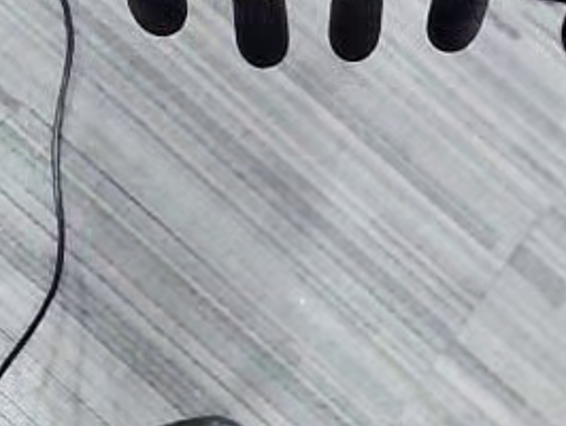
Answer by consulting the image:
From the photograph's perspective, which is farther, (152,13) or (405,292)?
(405,292)

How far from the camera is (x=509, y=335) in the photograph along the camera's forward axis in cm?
60.7

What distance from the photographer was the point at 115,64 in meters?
0.625

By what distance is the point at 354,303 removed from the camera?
60.3cm

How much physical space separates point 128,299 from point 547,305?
0.391m

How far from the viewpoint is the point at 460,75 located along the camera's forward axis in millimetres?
651

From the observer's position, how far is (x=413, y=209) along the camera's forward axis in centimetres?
62.1

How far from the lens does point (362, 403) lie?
59.0 centimetres

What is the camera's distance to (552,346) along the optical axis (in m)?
0.608

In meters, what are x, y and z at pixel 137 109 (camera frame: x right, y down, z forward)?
(-0.133, -0.098, 0.620)

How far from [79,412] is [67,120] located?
0.818ft

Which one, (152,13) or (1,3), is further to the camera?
(1,3)

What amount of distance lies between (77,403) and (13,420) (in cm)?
4.7

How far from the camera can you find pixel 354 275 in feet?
1.993

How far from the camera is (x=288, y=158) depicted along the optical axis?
2.038 feet

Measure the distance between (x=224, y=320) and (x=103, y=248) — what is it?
0.123 metres

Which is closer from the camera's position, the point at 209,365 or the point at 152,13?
the point at 152,13

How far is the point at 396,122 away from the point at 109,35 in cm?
28.9

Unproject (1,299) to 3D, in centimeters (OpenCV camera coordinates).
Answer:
(-22.8, 6.8, 58.7)

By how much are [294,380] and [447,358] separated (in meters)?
0.143

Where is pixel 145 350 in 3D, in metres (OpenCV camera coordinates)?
(-0.113, 0.114, 0.587)
